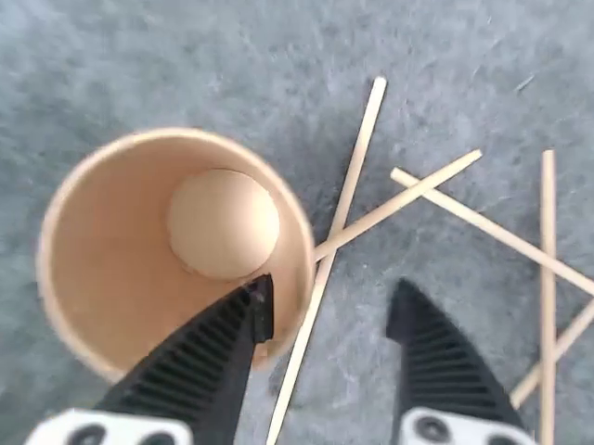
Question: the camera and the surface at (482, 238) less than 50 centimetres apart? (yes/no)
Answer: Yes.

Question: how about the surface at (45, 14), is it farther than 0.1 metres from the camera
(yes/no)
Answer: Yes.

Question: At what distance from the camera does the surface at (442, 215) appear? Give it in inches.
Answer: Its depth is about 8.2 inches.

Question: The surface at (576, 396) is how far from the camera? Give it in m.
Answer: I'd say 0.223 metres.

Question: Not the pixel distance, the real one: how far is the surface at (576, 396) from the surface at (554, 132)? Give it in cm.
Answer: Close to 14.0 centimetres.

